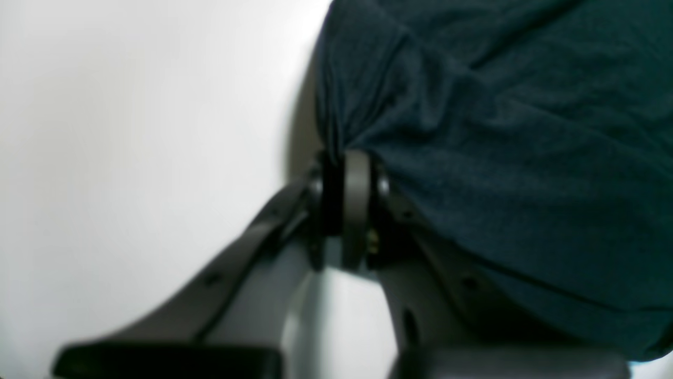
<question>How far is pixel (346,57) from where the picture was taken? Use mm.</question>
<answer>131 millimeters.</answer>
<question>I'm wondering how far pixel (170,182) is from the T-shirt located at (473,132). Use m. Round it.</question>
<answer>0.14 meters.</answer>
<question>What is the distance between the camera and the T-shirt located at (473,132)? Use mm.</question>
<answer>145 millimeters.</answer>
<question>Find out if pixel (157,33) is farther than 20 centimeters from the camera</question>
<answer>No.</answer>
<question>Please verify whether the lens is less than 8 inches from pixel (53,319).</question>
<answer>Yes.</answer>
